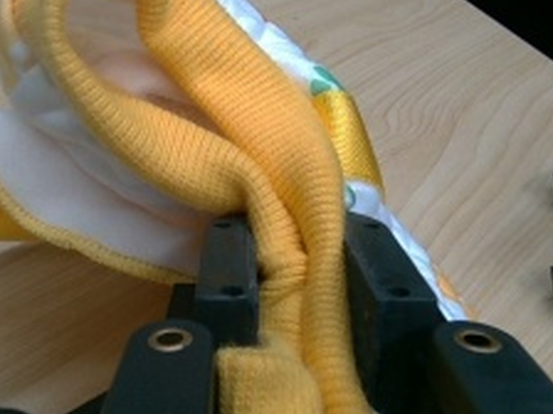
How far apart are the surface at (413, 321) and the garment at (87, 161) in real space, point to point? A rough figure will do. Write numbers in words.
Three inches.
distance camera the surface at (211, 35)
A rough figure will do. Write numbers in words.
Four inches.
Does the garment at (87, 161) fall at a range of less than 10 inches from the camera?
Yep.
Depth to the surface at (551, 338), please. A rough figure will do. Write numbers in words.
Ten inches.
Depth estimate for the surface at (277, 282), please. A rough figure will do. Write numbers in words.
Four inches.
From this vantage point, how far off is the surface at (95, 121)? A rough figure will do. Write numbers in words.
Four inches.
Compute the depth of the surface at (272, 373) in camera coordinates. A rough figure will do. Write numbers in words.
Three inches.
